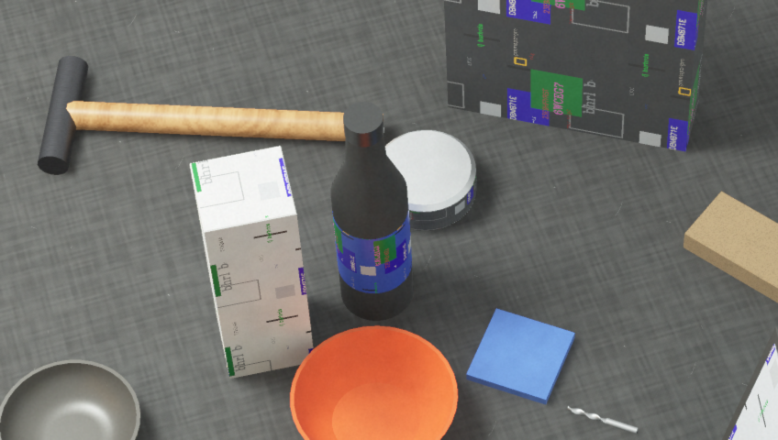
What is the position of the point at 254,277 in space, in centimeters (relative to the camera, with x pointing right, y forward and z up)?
(-10.3, 194.8, -4.4)

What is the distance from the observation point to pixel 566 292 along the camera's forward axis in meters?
2.089

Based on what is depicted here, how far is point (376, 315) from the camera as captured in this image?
2.075 meters

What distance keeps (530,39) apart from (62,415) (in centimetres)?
48.9

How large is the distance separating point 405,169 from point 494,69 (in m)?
0.114

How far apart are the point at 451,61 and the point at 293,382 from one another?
328 mm

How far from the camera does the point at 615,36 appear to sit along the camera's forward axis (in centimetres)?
206.9

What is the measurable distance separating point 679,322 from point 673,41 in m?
0.227

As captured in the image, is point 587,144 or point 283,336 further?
point 587,144

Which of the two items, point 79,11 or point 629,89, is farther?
point 79,11

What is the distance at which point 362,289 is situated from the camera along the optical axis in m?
2.046

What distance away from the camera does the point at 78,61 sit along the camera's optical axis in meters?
2.222

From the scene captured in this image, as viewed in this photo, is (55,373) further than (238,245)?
Yes

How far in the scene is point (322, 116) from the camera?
217.4 centimetres

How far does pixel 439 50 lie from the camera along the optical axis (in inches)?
88.35

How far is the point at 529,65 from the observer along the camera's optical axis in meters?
2.129

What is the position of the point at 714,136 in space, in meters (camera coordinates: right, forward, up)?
(0.277, 2.176, 0.072)
